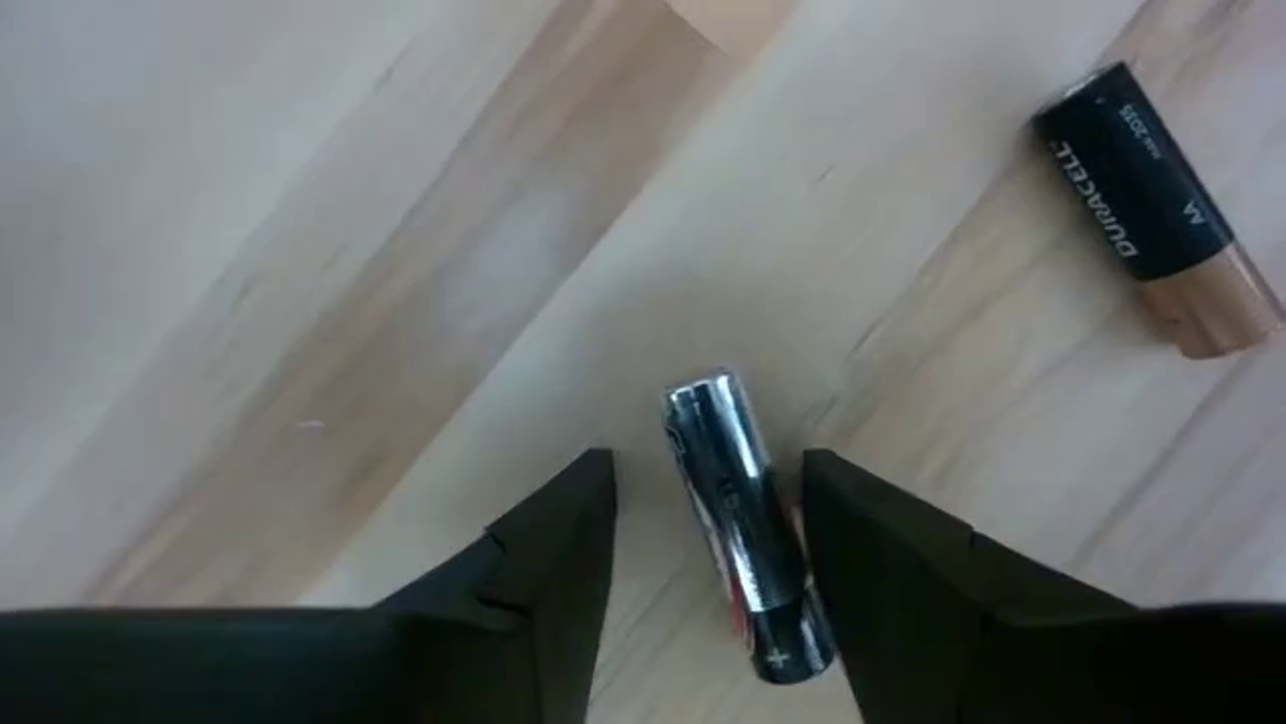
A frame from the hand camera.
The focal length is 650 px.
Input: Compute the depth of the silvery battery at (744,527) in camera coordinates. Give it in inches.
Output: Its depth is about 3.5 in.
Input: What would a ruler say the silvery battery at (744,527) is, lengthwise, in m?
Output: Roughly 0.046 m at its longest.
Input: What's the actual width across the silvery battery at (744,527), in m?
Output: About 0.011 m, judging by the image.
